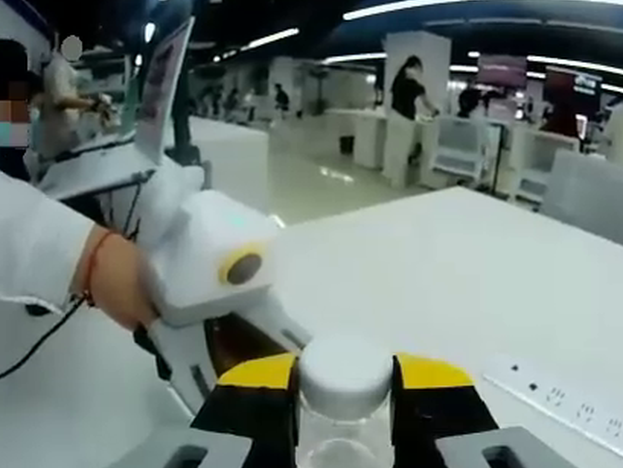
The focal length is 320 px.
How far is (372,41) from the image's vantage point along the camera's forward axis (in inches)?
178.88

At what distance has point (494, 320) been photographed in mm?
362

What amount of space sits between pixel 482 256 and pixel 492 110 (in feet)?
10.008

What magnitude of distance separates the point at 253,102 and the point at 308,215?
3027 millimetres

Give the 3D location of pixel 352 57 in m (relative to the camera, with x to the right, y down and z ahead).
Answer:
(0.633, -2.871, 4.656)

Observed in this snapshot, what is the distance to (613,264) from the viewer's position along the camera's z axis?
1.466ft

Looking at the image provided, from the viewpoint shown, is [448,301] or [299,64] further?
[299,64]

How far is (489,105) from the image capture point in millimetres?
2798

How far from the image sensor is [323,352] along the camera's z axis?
0.352ft

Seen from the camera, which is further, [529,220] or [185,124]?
[529,220]

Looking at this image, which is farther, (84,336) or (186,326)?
(84,336)

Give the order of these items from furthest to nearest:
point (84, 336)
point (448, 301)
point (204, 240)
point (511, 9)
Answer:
point (511, 9) > point (448, 301) > point (84, 336) > point (204, 240)

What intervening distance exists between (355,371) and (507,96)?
3487 millimetres

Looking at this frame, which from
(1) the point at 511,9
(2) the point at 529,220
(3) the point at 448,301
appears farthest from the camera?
(1) the point at 511,9

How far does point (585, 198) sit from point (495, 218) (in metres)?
0.385

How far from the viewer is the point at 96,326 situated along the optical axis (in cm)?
34.1

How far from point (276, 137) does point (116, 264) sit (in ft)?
16.369

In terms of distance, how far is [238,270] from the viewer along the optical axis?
6.64 inches

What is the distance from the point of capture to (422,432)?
0.064m

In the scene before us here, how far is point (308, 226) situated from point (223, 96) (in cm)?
495.3

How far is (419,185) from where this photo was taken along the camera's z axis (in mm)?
3412

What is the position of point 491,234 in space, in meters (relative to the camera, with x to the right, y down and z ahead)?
(0.379, 0.005, 0.609)

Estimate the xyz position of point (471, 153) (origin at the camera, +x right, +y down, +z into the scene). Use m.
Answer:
(1.419, -0.709, 2.554)
